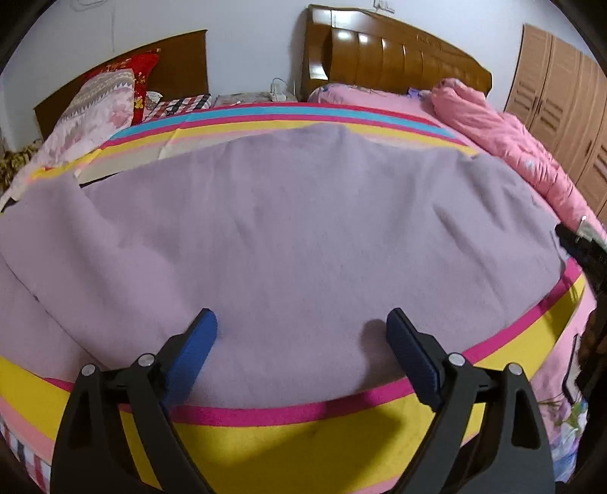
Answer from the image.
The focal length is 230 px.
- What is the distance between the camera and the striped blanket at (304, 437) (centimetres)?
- The distance from the camera to the striped blanket at (304, 437) is 8.1cm.
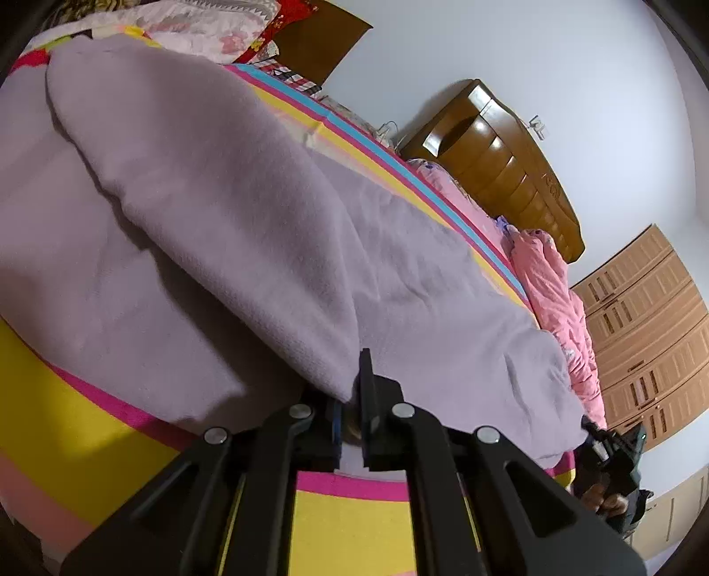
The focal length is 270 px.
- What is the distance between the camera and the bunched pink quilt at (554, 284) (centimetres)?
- The distance from the camera to the bunched pink quilt at (554, 284) is 104.9cm.
